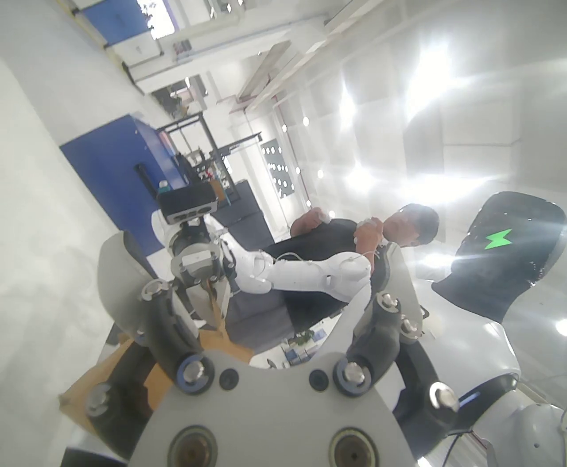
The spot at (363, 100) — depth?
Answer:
4519 mm
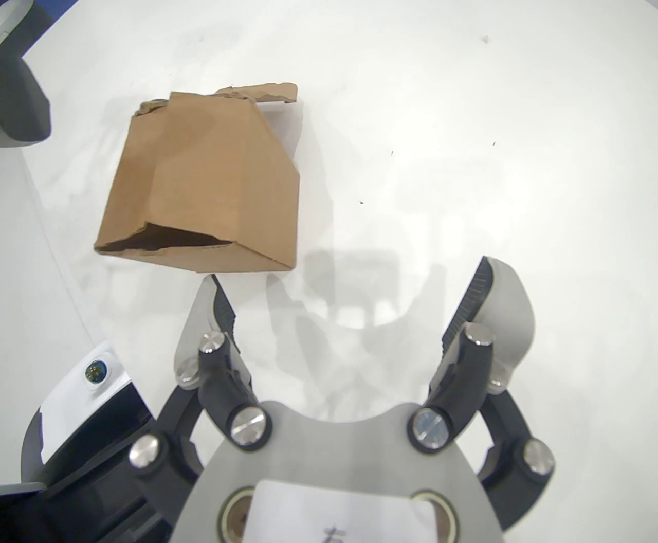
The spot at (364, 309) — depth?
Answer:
173 mm
